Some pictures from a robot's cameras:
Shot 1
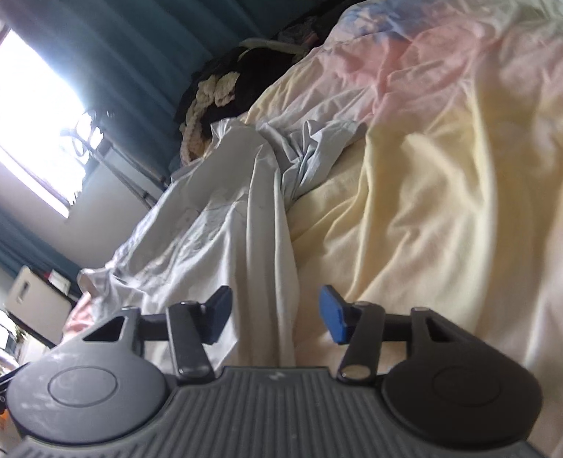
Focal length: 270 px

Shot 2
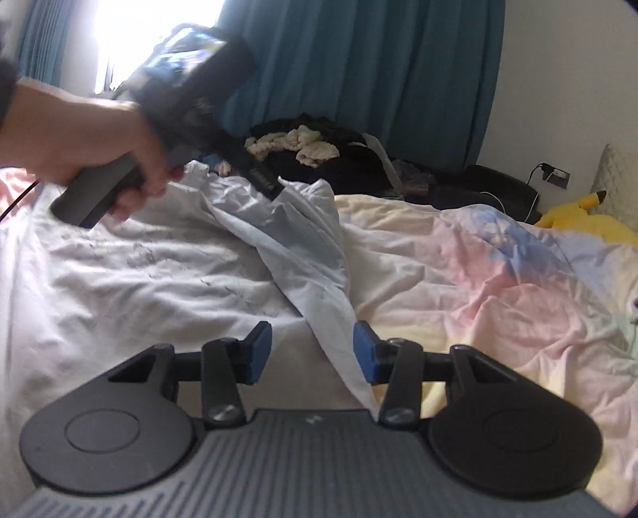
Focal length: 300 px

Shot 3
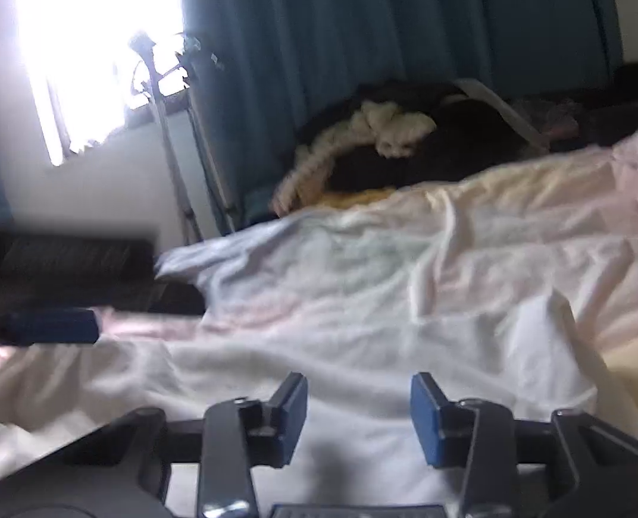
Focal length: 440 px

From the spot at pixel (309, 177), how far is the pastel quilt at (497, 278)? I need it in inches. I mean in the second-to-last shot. About 34.0 inches, straight-line.
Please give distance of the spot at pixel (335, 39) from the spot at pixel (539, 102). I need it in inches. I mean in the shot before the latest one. ~45.7 inches
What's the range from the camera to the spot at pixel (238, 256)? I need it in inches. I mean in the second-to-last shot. Close to 11.6 inches.
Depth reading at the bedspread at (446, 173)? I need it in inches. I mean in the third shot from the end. I'd say 6.8 inches.
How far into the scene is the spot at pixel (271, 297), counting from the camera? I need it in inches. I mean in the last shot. About 15.0 inches from the camera.
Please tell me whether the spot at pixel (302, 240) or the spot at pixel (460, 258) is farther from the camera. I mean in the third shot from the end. I'd go with the spot at pixel (302, 240).
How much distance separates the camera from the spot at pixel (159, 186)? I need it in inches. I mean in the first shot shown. Its depth is about 51.4 inches.
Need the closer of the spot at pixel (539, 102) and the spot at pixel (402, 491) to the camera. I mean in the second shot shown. Pretty sure it's the spot at pixel (402, 491).
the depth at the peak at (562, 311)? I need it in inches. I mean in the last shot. Depth: 7.3 inches.
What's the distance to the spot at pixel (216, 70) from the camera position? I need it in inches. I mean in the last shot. I'd estimate 45.1 inches.
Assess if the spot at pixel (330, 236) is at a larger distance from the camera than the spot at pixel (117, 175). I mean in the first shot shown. no
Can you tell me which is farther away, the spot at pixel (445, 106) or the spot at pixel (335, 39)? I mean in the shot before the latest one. The spot at pixel (445, 106) is further away.
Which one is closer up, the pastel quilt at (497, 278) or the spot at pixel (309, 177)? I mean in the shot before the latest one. the pastel quilt at (497, 278)
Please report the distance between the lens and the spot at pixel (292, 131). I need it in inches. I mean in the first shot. It's roughly 14.8 inches from the lens.
